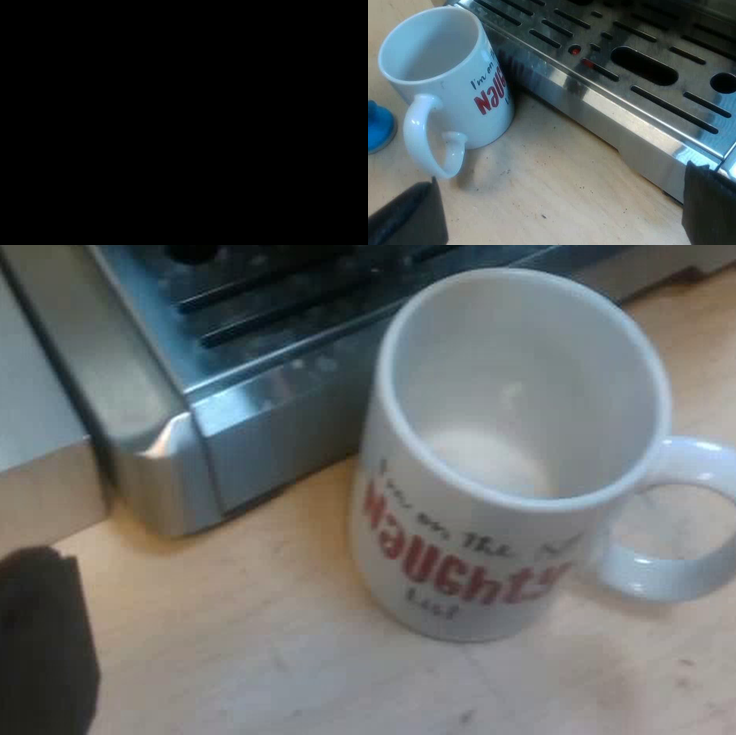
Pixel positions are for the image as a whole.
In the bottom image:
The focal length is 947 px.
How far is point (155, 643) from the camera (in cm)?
29.4
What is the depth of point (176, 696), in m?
0.286
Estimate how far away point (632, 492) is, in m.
0.252
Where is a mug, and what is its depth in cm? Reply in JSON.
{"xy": [506, 454], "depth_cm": 33.9}
